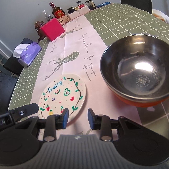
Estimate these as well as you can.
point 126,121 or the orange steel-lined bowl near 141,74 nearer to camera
It looks like point 126,121 is nearer.
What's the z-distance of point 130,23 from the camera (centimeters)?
Maybe 30.4 cm.
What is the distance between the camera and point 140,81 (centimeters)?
Close to 14.3 cm.
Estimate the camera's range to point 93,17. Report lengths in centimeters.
That's 51.6 cm.
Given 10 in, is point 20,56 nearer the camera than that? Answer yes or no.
no
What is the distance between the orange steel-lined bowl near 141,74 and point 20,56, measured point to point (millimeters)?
Around 623 mm, point to point.
